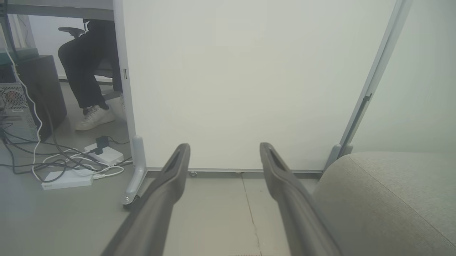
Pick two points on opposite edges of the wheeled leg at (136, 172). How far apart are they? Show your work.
Real size ≈ 24.7 cm
Edge pixels: (130, 205), (142, 140)
Apparent size = sqrt((142 - 130)^2 + (205 - 140)^2) = 66 px
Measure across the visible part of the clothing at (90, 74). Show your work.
Real size ≈ 45.3 cm
Edge pixels: (85, 33), (94, 105)
Apparent size = sqrt((94 - 85)^2 + (105 - 33)^2) = 73 px
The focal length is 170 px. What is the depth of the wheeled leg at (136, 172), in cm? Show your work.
Depth = focal length * real size / apparent size = 170 * 24.7 / 66 = 63.6 cm
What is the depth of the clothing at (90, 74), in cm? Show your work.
Depth = focal length * real size / apparent size = 170 * 45.3 / 73 = 105.5 cm
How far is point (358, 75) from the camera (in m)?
0.71
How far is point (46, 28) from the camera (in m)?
1.98
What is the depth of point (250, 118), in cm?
73.1
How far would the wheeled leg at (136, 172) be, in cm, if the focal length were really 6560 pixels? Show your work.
Depth = focal length * real size / apparent size = 6560 * 24.7 / 66 = 2455.0 cm
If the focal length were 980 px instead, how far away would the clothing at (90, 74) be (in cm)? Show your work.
Depth = focal length * real size / apparent size = 980 * 45.3 / 73 = 608.1 cm
